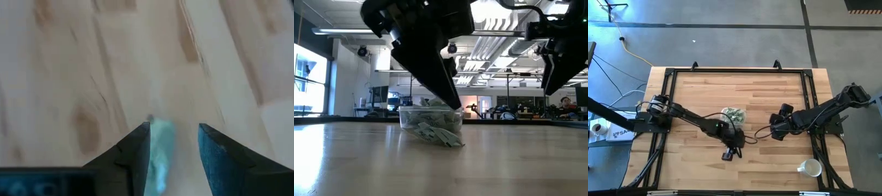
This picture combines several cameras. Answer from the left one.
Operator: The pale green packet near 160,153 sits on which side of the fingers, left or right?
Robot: left
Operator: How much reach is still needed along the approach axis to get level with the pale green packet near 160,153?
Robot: 0.6 inches
